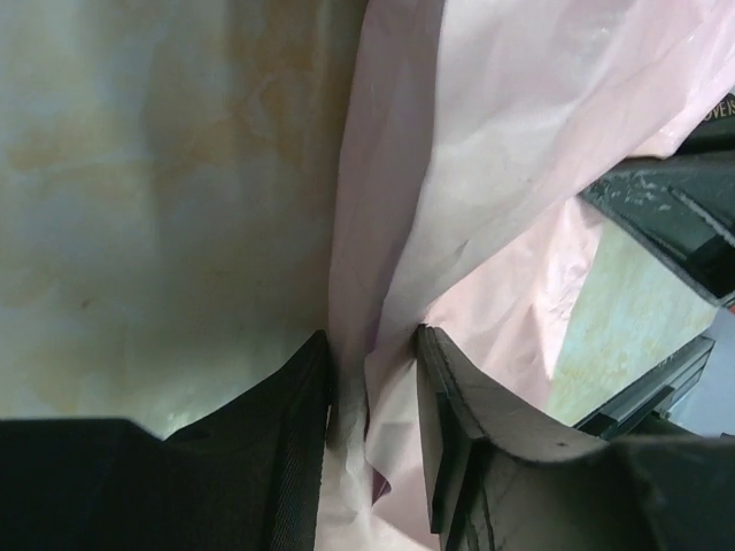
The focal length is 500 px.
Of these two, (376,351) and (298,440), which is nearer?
(298,440)

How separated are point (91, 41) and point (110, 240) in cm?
3.8

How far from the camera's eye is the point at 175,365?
12.5 cm

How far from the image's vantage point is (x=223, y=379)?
0.449ft

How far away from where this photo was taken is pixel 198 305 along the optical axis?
12.4cm

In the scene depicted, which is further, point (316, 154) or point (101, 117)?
point (316, 154)

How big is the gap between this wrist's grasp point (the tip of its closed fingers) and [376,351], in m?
0.018

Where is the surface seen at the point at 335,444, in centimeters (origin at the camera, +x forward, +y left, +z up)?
(14.0, 0.9, -4.8)

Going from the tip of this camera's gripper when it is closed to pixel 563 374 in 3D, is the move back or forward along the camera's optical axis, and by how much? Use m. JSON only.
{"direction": "forward", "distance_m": 0.177}

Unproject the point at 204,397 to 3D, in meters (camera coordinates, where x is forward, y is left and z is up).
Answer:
(0.135, 0.044, -0.033)

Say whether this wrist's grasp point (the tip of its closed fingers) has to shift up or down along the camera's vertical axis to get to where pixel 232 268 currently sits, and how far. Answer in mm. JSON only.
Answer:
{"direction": "up", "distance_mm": 21}

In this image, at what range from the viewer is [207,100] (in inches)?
4.23

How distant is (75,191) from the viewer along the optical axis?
97 mm

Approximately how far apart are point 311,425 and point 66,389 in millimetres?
55

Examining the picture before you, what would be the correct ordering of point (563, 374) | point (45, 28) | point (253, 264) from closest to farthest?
point (45, 28) → point (253, 264) → point (563, 374)

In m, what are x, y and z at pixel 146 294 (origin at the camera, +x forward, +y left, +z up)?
(0.114, 0.050, -0.004)

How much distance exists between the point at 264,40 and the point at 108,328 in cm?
7.3

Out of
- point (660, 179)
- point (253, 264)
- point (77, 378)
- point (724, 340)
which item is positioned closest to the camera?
point (77, 378)

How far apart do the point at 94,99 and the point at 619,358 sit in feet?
1.396

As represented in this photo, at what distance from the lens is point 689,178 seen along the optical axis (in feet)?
0.620

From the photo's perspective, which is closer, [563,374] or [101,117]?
[101,117]

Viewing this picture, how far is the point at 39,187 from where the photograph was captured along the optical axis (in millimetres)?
92

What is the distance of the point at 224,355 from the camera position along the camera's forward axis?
0.134 meters

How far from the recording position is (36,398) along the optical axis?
4.13 inches

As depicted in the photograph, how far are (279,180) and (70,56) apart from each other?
51 millimetres

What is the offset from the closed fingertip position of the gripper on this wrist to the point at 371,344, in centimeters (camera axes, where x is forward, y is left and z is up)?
(-2.0, 0.2, 0.1)

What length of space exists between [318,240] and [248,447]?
84 millimetres
